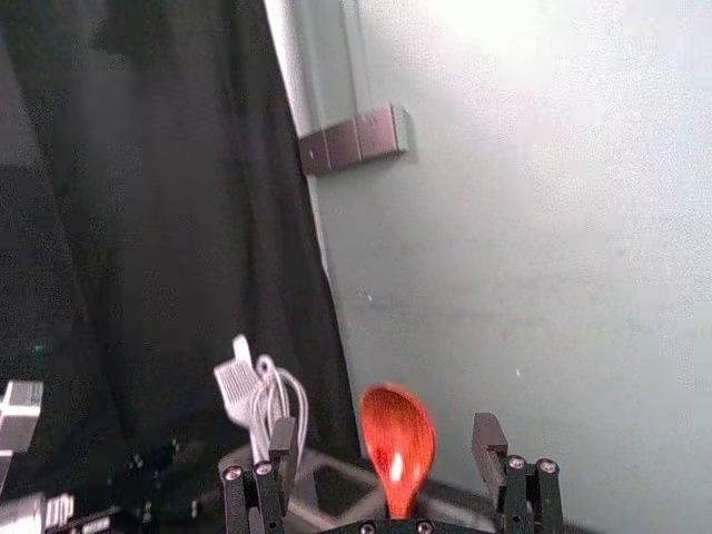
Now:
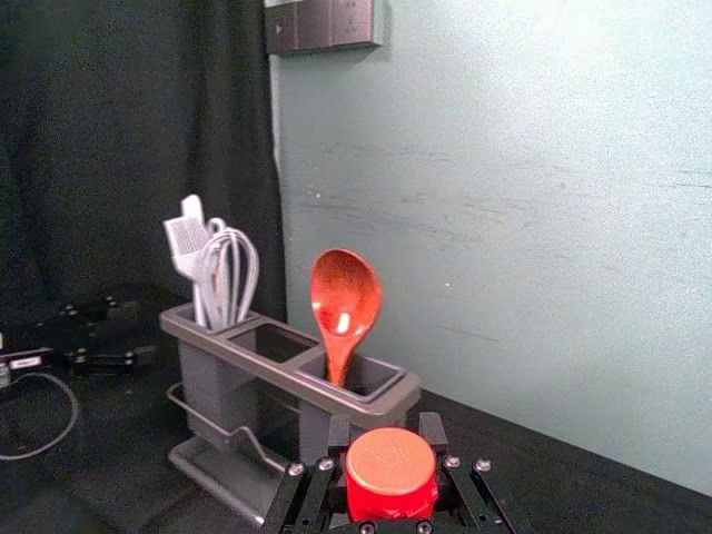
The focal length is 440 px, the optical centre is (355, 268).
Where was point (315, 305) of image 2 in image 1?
[369, 444]
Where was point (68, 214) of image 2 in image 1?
[139, 352]
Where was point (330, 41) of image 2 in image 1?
[360, 156]
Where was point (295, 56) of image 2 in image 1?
[329, 173]
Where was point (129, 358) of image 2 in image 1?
[194, 509]
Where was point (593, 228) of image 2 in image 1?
[667, 293]
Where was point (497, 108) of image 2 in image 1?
[532, 188]
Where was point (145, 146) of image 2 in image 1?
[202, 278]
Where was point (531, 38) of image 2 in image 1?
[550, 119]
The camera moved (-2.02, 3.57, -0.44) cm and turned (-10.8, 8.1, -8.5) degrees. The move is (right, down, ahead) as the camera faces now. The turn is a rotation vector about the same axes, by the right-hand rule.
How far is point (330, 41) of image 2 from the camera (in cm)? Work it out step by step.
In image 1: (360, 156)
Lens distortion: small
Corrected for the turn = (360, 156) rotated by (10.8, -8.1, 8.5) degrees = (320, 59)
Shift in y = 59 - 41 = 18 px
Pixels from centre = 59 - 268 = -209 px
Depth = (focal length * move down - pixels from centre * move ahead) / shift = (440 * 3.57 - (-209) * (-0.44)) / 18 = (1570.8 - 91.96) / 18 = 1478.84 / 18 = 82.2 cm
